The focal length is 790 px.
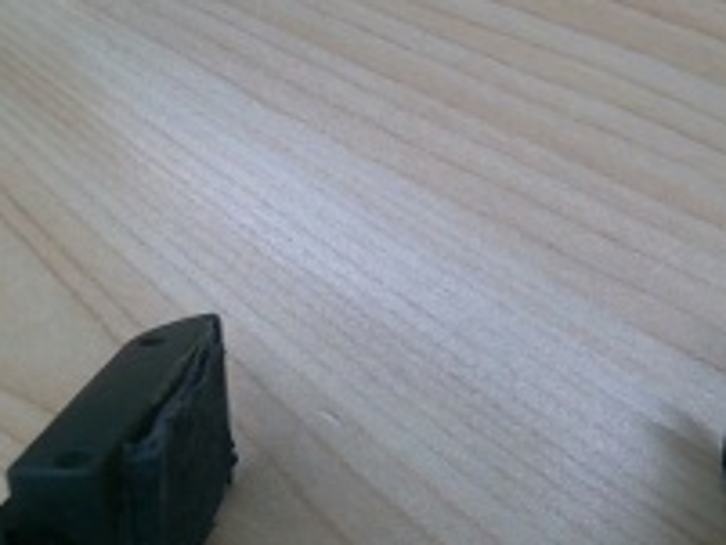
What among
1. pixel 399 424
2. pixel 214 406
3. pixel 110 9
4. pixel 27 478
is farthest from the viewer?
pixel 110 9

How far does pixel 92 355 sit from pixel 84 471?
0.06 metres

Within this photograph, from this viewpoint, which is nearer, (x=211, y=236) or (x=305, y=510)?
(x=305, y=510)

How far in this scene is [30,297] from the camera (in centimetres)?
12.6

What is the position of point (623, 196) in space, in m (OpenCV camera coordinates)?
(0.044, -0.013, 0.131)

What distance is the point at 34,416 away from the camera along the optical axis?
0.12 metres

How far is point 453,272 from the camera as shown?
0.12m

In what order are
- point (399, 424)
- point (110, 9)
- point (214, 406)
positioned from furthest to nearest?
point (110, 9) > point (399, 424) > point (214, 406)

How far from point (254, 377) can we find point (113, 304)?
2.6 centimetres

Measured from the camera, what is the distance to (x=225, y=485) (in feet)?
0.35

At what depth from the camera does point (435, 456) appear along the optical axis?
0.11 m

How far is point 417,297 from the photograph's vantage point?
12.3cm

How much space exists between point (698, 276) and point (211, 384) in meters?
0.08

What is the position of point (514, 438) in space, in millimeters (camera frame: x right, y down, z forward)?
(22, 24, 110)

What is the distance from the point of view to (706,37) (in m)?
0.15

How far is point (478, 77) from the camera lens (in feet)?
0.48

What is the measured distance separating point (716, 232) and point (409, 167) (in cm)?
5.2

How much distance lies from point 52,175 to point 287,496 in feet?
0.23

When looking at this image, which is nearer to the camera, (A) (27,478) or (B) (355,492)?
(A) (27,478)

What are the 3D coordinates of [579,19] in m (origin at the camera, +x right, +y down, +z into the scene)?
(0.043, -0.049, 0.154)

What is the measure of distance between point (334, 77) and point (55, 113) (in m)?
0.05

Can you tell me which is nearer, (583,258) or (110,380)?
(110,380)

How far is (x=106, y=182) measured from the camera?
138 mm
